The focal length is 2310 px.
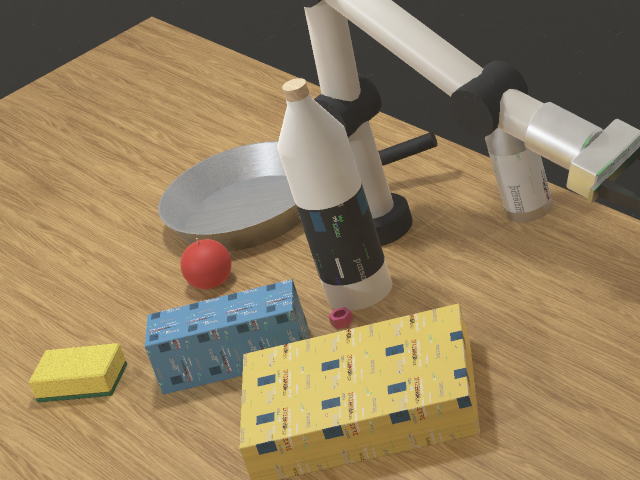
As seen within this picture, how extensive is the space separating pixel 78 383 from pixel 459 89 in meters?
0.621

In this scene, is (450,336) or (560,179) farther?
(560,179)

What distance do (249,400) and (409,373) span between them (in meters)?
0.196

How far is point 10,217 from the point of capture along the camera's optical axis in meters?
3.442

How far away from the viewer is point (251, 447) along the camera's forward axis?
2.668 meters

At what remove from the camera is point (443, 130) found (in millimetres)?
4734

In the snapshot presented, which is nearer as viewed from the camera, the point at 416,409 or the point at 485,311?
the point at 416,409

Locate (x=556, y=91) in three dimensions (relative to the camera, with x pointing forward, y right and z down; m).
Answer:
(4.743, 0.485, -0.304)

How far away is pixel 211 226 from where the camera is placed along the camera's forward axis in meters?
3.242

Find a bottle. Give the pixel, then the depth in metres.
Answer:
(519,178), 2.995 metres

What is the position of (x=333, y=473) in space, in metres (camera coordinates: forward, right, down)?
(2.675, 0.016, 0.270)

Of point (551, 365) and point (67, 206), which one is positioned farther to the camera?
point (67, 206)

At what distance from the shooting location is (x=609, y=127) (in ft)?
9.012

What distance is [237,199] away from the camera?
3288 mm

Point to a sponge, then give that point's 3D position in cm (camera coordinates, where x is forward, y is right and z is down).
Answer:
(78,373), at (294.8, -30.8, 17.0)

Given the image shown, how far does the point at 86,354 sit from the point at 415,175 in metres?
0.546

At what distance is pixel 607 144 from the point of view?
2.724 metres

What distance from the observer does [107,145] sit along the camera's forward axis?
3.557 metres

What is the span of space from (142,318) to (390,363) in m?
0.481
